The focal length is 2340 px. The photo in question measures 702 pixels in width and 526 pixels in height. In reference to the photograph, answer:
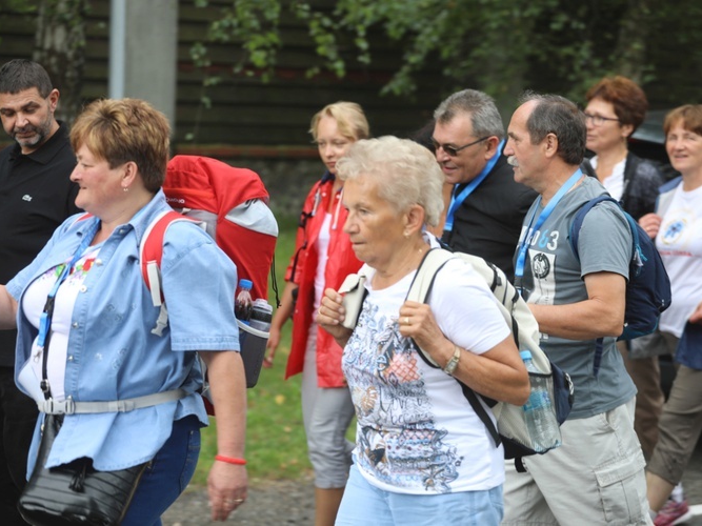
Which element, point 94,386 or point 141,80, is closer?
point 94,386

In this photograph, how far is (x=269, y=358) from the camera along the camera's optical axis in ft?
39.2

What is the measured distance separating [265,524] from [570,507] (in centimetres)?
374

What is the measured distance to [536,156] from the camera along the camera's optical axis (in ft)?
25.1

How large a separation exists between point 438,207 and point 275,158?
2284 cm

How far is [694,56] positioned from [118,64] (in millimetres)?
14724

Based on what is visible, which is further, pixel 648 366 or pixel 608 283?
pixel 648 366

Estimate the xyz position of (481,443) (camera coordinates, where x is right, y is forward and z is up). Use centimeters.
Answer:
(35, 630, -49)

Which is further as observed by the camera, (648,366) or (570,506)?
(648,366)

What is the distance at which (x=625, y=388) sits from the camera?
25.8 feet

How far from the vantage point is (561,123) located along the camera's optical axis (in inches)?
301

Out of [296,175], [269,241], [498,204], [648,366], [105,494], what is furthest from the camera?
[296,175]

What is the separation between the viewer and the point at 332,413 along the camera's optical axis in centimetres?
1037

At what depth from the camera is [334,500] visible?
10453 mm

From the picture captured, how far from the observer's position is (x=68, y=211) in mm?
9011

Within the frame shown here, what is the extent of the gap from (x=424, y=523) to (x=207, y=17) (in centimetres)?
2204

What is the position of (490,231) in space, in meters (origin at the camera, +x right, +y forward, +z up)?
(0.54, 9.01, 0.12)

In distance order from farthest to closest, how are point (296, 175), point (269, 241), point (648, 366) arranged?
point (296, 175), point (648, 366), point (269, 241)

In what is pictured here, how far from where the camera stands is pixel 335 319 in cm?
659

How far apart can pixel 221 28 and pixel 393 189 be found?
589 inches

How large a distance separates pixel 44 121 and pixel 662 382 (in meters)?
5.04

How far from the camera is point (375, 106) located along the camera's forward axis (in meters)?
30.4

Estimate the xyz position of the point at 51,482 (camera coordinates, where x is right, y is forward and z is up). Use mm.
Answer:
(-804, 6280, -588)
